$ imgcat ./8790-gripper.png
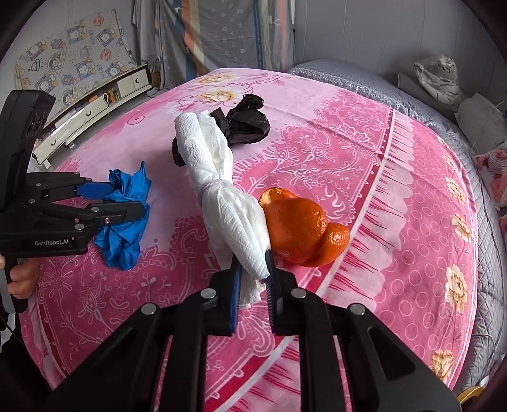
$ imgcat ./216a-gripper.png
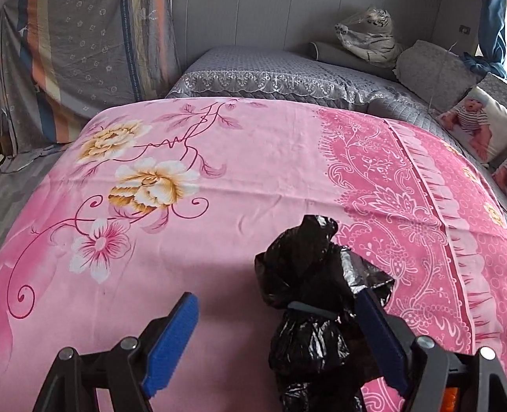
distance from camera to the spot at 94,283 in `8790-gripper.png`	120 mm
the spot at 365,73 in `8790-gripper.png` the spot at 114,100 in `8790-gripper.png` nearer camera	The spot at 365,73 in `8790-gripper.png`
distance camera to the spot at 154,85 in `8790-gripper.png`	2150 mm
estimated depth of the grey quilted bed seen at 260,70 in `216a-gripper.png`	1031 mm
